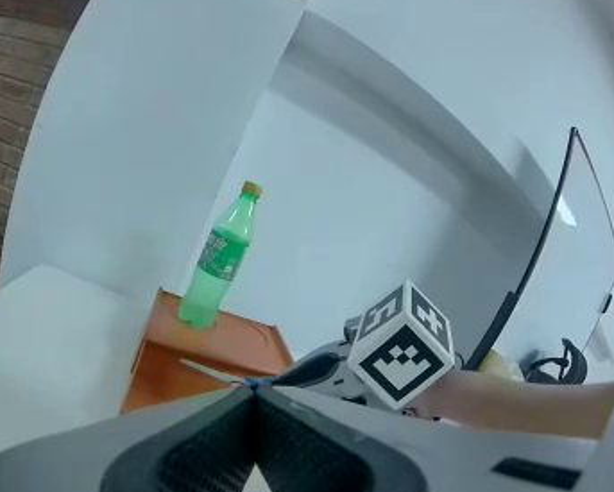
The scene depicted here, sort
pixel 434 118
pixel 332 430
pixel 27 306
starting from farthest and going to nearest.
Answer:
pixel 434 118
pixel 27 306
pixel 332 430

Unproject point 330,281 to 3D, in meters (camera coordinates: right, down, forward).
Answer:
(0.073, 0.110, 0.836)

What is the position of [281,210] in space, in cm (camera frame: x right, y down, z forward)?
(-6.6, -9.8, 72.8)

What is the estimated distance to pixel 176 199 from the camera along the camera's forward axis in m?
0.47

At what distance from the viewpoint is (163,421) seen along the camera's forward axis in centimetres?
6.8

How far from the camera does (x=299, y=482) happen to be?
7.5 cm

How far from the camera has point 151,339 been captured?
12.02 inches

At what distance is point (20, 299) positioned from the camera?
0.27 metres

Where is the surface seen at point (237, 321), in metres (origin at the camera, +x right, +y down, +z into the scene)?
(-0.127, 0.141, 0.478)

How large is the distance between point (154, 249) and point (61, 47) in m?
0.63

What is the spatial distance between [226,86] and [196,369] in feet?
1.63

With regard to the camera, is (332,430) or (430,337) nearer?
(332,430)

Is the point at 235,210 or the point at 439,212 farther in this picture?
the point at 439,212

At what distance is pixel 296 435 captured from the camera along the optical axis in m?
0.08

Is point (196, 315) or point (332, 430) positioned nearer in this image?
point (332, 430)

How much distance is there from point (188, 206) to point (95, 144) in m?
0.22

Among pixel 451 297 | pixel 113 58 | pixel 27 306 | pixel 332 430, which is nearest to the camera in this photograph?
pixel 332 430

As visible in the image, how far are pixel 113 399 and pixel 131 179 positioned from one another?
0.38m

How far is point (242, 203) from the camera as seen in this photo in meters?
0.38

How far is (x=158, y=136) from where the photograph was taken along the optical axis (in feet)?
1.41

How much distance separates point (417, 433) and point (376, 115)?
0.83 meters

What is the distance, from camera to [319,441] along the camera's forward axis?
70mm

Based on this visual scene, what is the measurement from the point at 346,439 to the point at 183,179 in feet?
1.63
